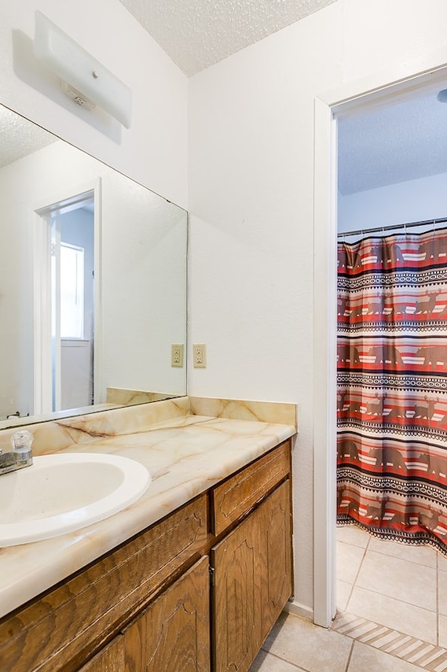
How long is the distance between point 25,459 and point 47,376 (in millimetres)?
354

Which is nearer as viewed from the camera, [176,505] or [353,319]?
[176,505]

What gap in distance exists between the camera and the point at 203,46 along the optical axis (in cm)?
160

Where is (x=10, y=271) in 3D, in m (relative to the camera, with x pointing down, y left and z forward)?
(-0.19, 0.63, 1.07)

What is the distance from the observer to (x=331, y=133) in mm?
1387

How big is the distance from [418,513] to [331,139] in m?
2.00

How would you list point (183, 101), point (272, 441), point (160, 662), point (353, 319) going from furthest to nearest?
point (353, 319)
point (183, 101)
point (272, 441)
point (160, 662)

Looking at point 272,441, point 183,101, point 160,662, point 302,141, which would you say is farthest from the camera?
point 183,101

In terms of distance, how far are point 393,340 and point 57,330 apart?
1.81 meters

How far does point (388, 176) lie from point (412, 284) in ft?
3.54

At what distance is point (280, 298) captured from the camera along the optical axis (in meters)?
1.47

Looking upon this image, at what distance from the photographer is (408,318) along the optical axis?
206 cm

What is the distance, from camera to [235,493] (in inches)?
40.0

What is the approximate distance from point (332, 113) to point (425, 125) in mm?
1107

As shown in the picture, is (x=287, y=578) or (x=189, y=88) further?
(x=189, y=88)

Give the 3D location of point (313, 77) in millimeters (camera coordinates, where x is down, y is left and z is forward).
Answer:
(-1024, -360, 1427)

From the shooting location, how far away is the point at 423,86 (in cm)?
126

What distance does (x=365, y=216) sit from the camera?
2852 millimetres

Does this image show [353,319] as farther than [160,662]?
Yes

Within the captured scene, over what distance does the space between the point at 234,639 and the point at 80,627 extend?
25.1 inches

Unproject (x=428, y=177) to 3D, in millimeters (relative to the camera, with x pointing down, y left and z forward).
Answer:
(-1172, -1524, 2629)

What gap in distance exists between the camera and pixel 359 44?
52.7 inches

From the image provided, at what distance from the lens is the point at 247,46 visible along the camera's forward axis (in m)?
1.60
